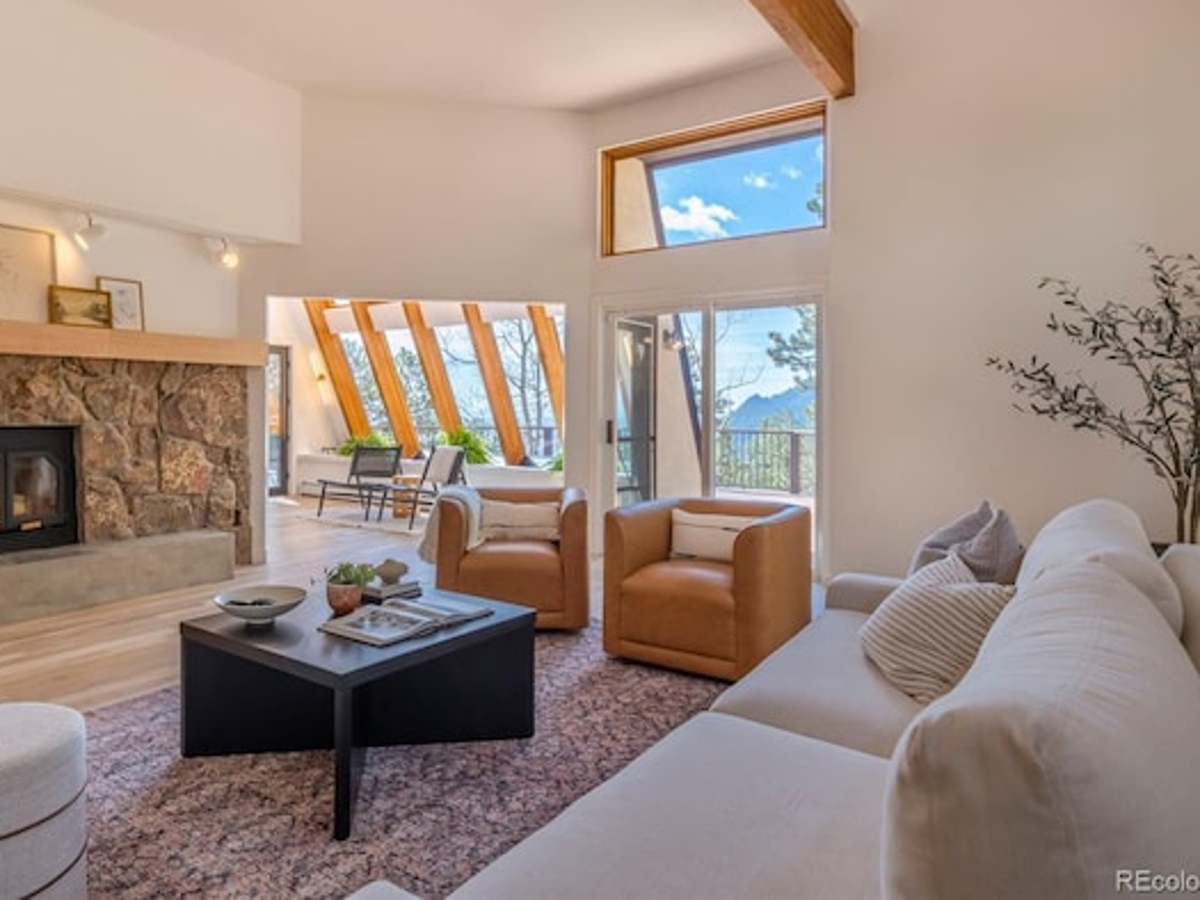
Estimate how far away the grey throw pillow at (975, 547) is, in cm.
227.3
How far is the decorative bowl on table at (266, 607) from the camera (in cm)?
247.7
